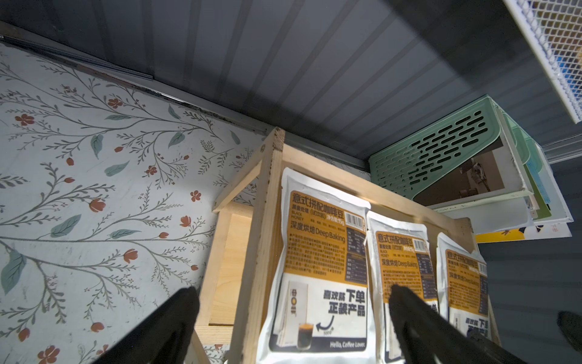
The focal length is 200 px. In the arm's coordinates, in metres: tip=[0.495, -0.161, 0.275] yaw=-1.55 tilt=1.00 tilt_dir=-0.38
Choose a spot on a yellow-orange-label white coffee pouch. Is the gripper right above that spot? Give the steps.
Yellow-orange-label white coffee pouch: pixel (318, 326)
Where the gripper would land: (267, 294)
Offset right in the picture ≈ 0.040 m
Offset up in the picture ≈ -0.019 m
Picture right, in the arm's axes = (cos(yaw), sin(yaw)) = (cos(-1.55), sin(-1.55)) = (0.021, -1.000)
Picture up, in the arm's axes = (-sin(yaw), cos(yaw)) = (1.000, 0.021)
Move = offset right · picture right + offset up · picture up = 0.040 · (0.021, -1.000) + (-0.019) · (1.000, 0.021) = (-0.018, -0.040) m
Goal = tip + move = (0.495, -0.161) + (-0.018, -0.040) = (0.477, -0.201) m
Length of the move = √((-0.018)² + (-0.040)²) = 0.044 m
Lined up (within 0.02 m)? 0.044 ≥ 0.02, so no
